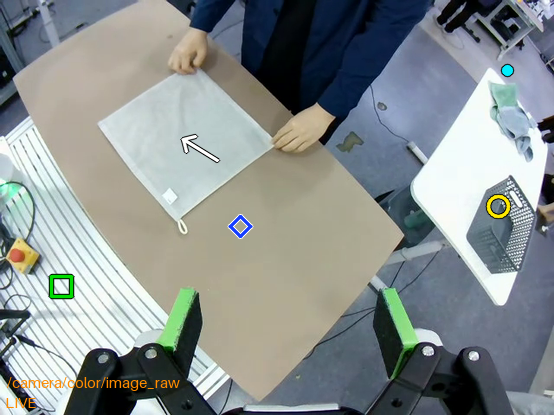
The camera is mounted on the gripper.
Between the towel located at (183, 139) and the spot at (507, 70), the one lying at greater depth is the spot at (507, 70).
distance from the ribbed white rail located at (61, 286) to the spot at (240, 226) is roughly 54.0 cm
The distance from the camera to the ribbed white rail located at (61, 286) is 70.8 cm.
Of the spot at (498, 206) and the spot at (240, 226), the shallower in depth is the spot at (240, 226).
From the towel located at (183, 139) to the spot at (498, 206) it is 99.5 cm.
